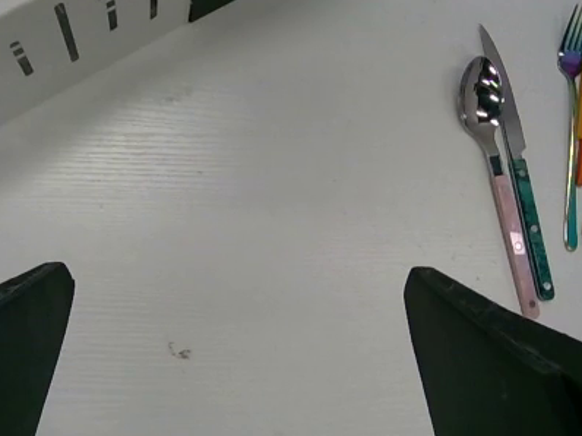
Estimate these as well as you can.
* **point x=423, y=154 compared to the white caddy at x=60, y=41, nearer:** the white caddy at x=60, y=41
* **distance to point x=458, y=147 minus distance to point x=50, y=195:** 7.4 cm
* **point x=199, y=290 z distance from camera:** 40.3 cm
